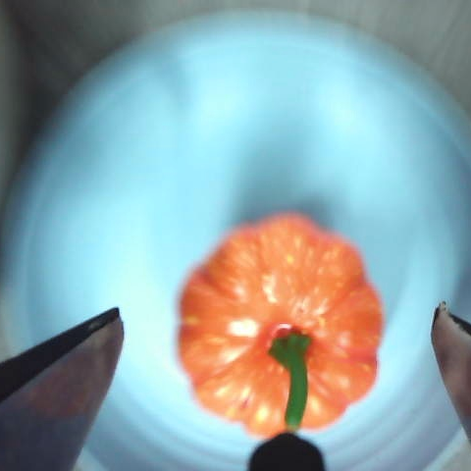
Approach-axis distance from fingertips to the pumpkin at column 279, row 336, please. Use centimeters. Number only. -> 0.6
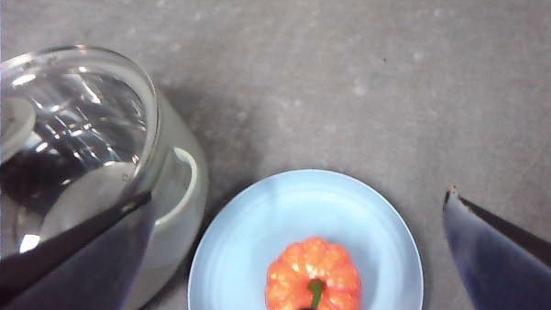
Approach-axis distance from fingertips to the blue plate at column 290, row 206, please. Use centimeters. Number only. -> 24.1
